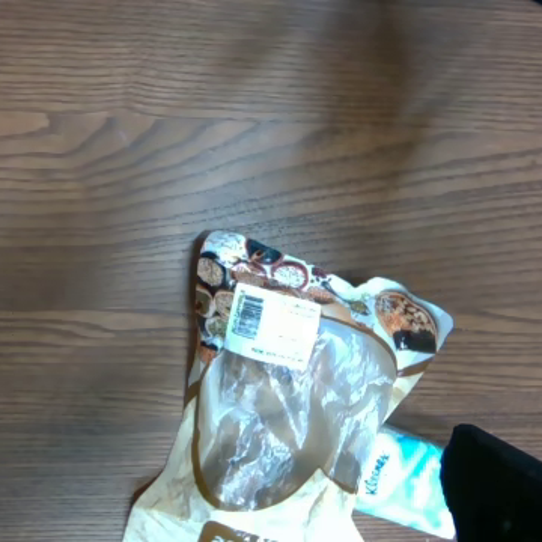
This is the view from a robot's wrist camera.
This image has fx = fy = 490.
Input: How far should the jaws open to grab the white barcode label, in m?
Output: 0.049 m
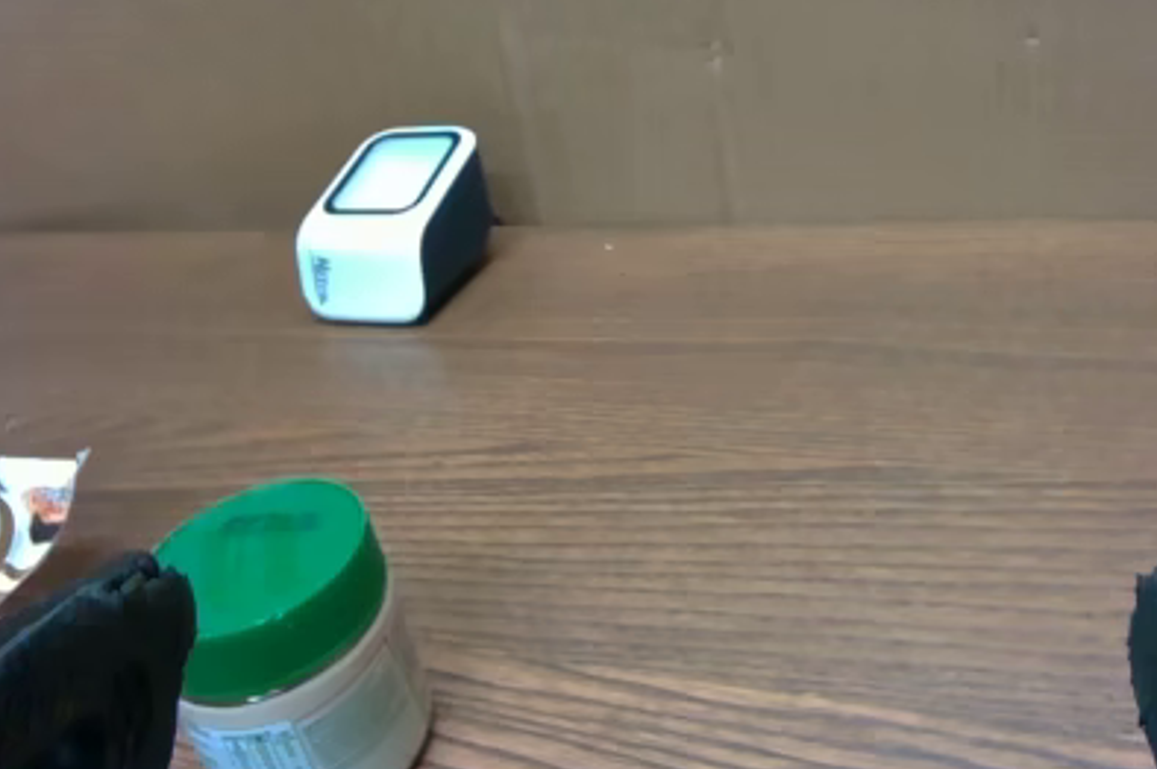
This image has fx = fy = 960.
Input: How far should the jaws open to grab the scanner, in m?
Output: 0.120 m
